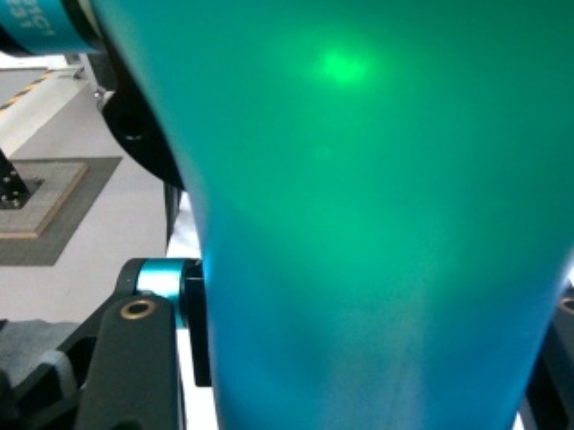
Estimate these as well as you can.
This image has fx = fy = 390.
Q1. how far is it the bottle at 377,223 to the spot at 228,323
Roughly is fine.
A1. Just about 3 centimeters.

Q2. From the camera, how far is the bottle at 377,223? Roughly is fine.
A2. Estimated at 5 centimeters.

Q3. What's the depth of the spot at 375,192 in this frame? Roughly is fine.
A3. Around 5 centimeters.

Q4. which is deeper the spot at 445,411 or the spot at 13,115
A4. The spot at 13,115, I'd say.

Q5. What's the depth to the spot at 183,210? Roughly is fine.
A5. 33 centimeters.

Q6. What depth does the camera see the spot at 192,172 at? Roughly is fine.
A6. Approximately 6 centimeters.

Q7. Does the gap between the lens and the spot at 228,323 exceed 4 centimeters? Write 1 for yes and 0 for no.
A7. 1

Q8. What's the camera's distance to the spot at 106,319? Roughly is fine.
A8. It's about 7 centimeters away.

